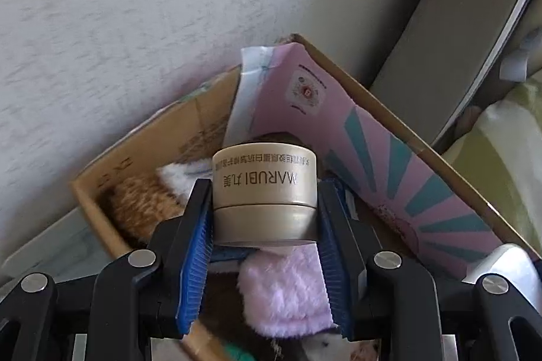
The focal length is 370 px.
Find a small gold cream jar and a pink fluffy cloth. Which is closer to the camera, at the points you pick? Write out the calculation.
Small gold cream jar: at (265, 199), depth ~ 10.2 cm
Pink fluffy cloth: at (283, 288), depth ~ 18.6 cm
Depths: 10.2 < 18.6
Closer: small gold cream jar
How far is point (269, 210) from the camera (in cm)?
10.2
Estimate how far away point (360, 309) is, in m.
0.071
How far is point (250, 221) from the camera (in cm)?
10.2
